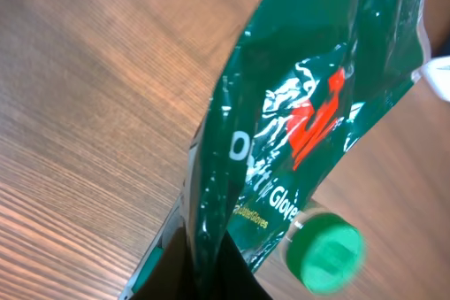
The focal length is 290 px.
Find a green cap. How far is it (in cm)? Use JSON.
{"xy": [326, 254], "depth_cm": 22.9}
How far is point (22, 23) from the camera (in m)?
0.19
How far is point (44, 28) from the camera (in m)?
0.20
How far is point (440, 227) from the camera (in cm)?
42.2
